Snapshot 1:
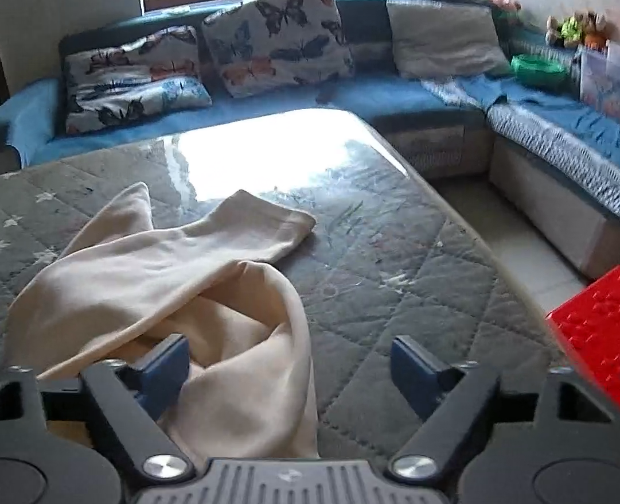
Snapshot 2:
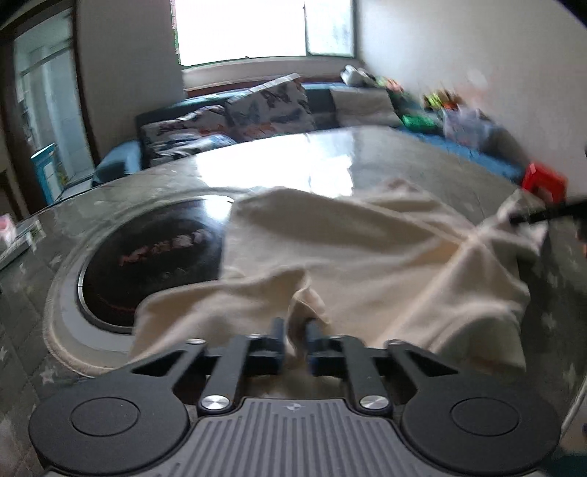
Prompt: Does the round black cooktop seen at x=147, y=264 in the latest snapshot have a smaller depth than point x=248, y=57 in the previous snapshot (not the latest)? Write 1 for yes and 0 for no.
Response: 1

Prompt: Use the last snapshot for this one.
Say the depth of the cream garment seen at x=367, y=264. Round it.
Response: ~0.2 m

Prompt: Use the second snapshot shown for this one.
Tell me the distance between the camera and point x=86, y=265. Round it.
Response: ~0.3 m

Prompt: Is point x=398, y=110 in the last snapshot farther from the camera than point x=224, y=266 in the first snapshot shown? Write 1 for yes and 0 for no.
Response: 1

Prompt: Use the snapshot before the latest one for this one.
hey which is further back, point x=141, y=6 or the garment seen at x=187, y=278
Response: point x=141, y=6

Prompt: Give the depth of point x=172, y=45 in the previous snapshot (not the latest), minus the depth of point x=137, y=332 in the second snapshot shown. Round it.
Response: 1.4 m

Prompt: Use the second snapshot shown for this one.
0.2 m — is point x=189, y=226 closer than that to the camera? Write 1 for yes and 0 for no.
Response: 0

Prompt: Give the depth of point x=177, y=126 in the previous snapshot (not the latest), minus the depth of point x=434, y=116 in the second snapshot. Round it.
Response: -0.4 m

